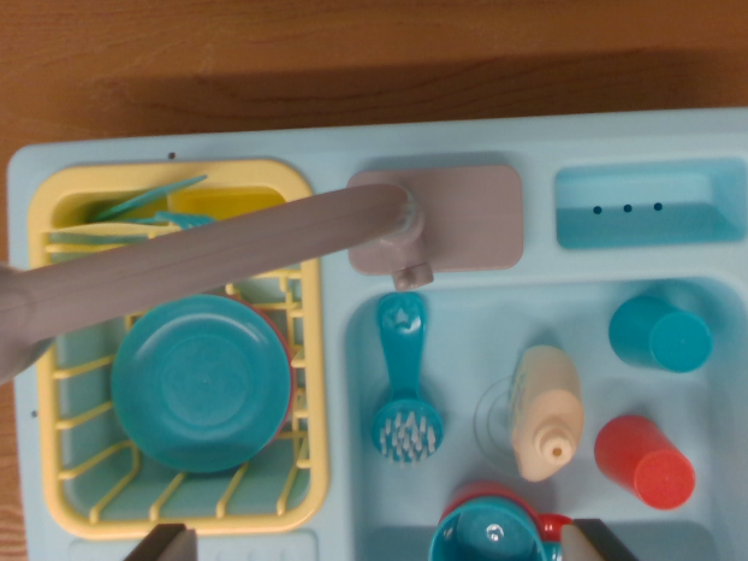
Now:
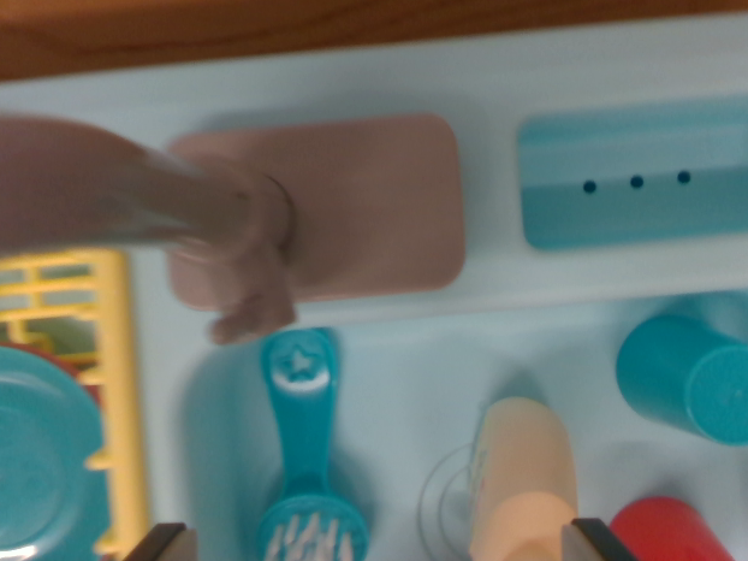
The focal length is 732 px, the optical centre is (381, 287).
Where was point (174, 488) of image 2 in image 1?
[339, 382]
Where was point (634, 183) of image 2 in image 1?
[626, 209]
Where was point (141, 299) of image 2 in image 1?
[325, 268]
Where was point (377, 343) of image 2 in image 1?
[452, 306]
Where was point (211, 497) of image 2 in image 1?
[352, 394]
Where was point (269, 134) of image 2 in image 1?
[413, 175]
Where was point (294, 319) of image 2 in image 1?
[432, 280]
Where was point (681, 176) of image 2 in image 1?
[656, 206]
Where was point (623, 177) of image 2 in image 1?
[619, 205]
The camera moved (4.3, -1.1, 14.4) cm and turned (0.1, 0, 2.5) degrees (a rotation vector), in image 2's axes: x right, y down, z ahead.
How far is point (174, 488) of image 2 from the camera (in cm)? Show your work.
Same point in image 1: (339, 382)
Lens distortion: small
Corrected for the turn = (339, 382) rotated by (-0.1, 0, -2.5) degrees = (343, 385)
Disparity in x = 343 - 174 = 169 px
Pixels from centre = 343 - 381 = -38 px
Depth = (focal length * move right - pixels from centre * move ahead) / disparity = (732 * 4.3 - (-38) * 14.4) / 169 = (3147.6 - (-547.2)) / 169 = 3694.8 / 169 = 21.9 cm
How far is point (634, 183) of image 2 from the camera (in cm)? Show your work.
Same point in image 1: (626, 209)
Lens distortion: small
Corrected for the turn = (626, 209) rotated by (-0.1, 0, -2.5) degrees = (622, 200)
Disparity in y = 200 - 183 = 17 px
Pixels from centre = 200 - 287 = -87 px
Depth = (focal length * move down - pixels from centre * move ahead) / disparity = (732 * (-1.1) - (-87) * 14.4) / 17 = (-805.2 - (-1252.8)) / 17 = 447.6 / 17 = 26.3 cm
